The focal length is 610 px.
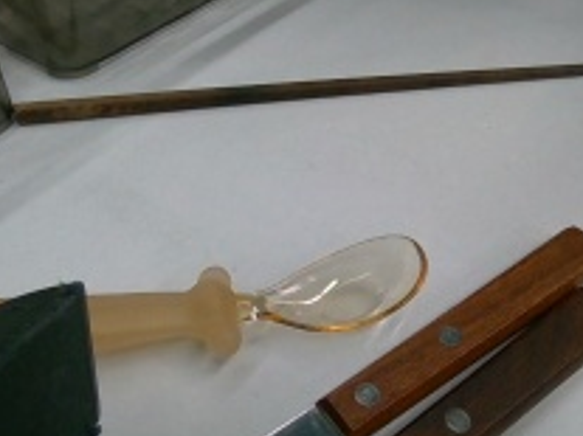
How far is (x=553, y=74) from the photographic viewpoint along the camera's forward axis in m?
0.26

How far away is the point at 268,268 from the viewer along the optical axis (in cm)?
17.8

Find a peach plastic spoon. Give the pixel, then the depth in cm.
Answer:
(164, 313), 15.1 cm

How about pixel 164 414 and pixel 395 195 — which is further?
pixel 395 195

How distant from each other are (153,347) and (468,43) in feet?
0.66

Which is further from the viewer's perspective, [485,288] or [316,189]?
[316,189]

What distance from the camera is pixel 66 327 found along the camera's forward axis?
7.6 cm

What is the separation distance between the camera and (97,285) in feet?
0.56

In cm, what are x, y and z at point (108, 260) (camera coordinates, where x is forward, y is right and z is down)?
(17.7, -5.1, 1.2)

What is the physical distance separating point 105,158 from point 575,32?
227 mm

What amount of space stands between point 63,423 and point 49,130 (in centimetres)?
16.0

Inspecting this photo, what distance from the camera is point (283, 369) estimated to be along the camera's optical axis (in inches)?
6.05

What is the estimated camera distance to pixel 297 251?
0.18 meters

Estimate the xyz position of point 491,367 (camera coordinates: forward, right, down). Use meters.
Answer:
(0.146, 0.050, 0.037)

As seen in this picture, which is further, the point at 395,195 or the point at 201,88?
the point at 201,88

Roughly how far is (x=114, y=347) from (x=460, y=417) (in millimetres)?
84

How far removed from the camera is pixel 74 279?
172 mm

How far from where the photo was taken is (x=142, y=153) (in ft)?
0.69
